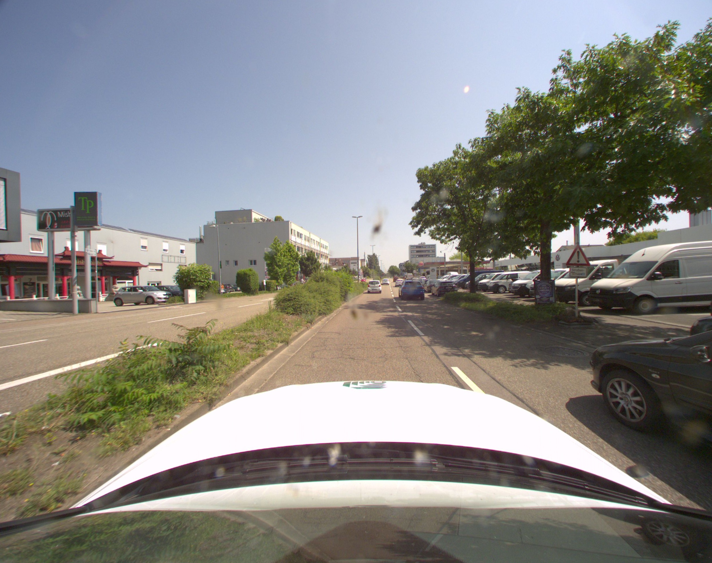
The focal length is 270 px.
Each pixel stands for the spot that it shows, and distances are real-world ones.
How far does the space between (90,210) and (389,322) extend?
15485 mm

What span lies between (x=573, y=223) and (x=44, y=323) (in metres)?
19.3

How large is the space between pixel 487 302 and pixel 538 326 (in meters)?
7.72

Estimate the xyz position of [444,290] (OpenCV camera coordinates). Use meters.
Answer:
(7.45, 0.96, 23.65)

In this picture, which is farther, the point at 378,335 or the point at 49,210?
the point at 49,210

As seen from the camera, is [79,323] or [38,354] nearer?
[38,354]

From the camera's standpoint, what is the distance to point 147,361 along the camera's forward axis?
9.31 feet

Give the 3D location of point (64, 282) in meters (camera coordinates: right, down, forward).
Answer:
(-32.45, 0.26, 29.13)

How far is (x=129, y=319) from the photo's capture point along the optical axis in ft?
37.1

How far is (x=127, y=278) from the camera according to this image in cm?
3278

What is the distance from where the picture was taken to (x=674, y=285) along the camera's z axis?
10442mm

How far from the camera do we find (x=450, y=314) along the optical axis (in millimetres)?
12361

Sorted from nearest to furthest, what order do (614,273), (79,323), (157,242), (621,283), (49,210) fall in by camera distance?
(79,323)
(621,283)
(614,273)
(49,210)
(157,242)

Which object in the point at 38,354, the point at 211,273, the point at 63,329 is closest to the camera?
the point at 38,354

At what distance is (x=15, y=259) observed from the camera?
2257 centimetres

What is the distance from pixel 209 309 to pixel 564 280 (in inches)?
772

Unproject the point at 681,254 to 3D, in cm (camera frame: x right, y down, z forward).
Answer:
(1266, -99, 1054)

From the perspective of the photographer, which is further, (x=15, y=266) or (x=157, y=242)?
(x=157, y=242)

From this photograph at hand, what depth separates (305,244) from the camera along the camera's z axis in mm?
68661

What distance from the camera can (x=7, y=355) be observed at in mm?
5377

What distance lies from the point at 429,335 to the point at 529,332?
3158mm

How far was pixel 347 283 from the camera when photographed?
780 inches

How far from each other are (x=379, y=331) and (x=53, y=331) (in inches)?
396
